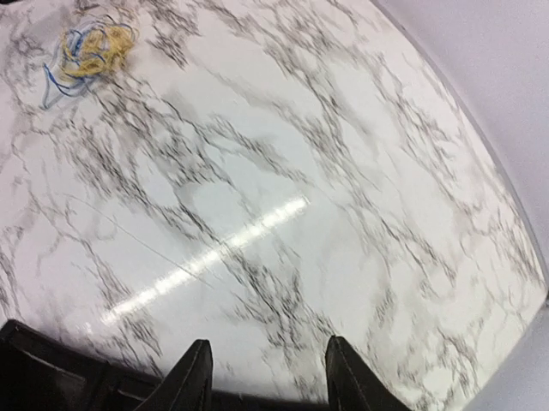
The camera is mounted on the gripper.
Question: How far away does the spot at pixel x=140, y=381 sit from the point where this was shot?
Answer: ~20.6 centimeters

Question: Estimate the distance from the camera to the spot at pixel x=506, y=316.
Answer: ~29.8 centimeters

Question: I'd like the distance from the camera to the spot at pixel x=393, y=166.
Answer: ~31.5 centimeters

Question: Depth estimate for the spot at pixel x=229, y=339, please.
Answer: ~25.5 centimeters

Question: What's the distance from my viewpoint to the spot at pixel x=66, y=355?
Answer: ~19.8 centimeters

Question: Work out how far the spot at pixel x=46, y=214 is from the camera's viewpoint.
Answer: ~25.4 centimeters

